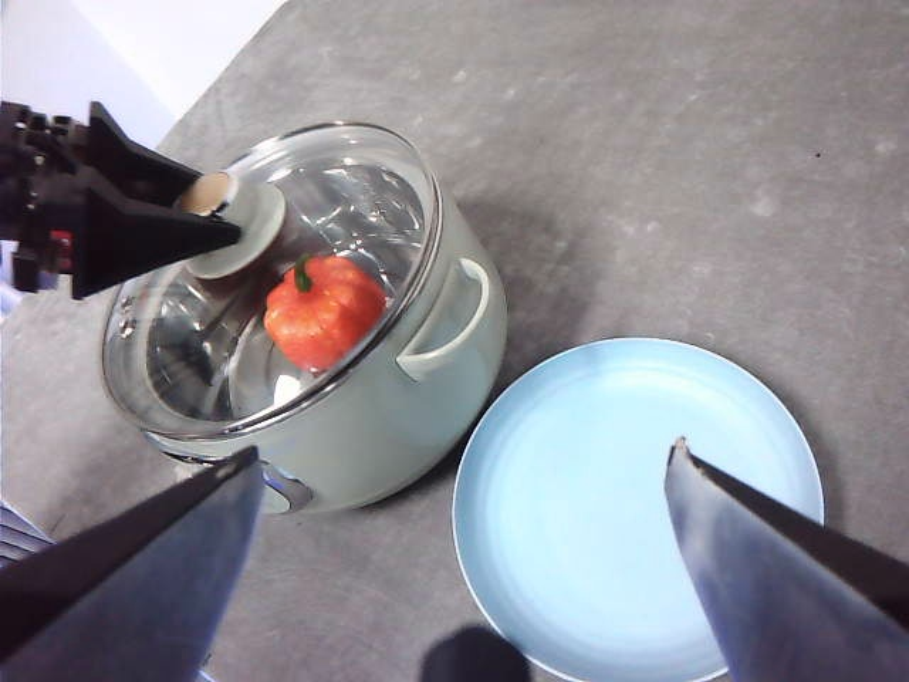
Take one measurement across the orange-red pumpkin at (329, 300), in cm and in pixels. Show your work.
Actual span ≈ 7.4 cm
Edge pixels: (281, 350), (361, 269)
Span in the image = √((361 - 281)² + (350 - 269)²) = 114 px
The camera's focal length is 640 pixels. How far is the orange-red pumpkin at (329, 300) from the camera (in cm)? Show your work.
Depth = focal length × actual span / span in the image = 640 × 7.4 / 114 = 41.5 cm
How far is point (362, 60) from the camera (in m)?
0.762
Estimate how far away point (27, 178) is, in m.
0.294
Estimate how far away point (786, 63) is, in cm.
50.3
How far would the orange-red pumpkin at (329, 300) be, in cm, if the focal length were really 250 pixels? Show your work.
Depth = focal length × actual span / span in the image = 250 × 7.4 / 114 = 16.2 cm
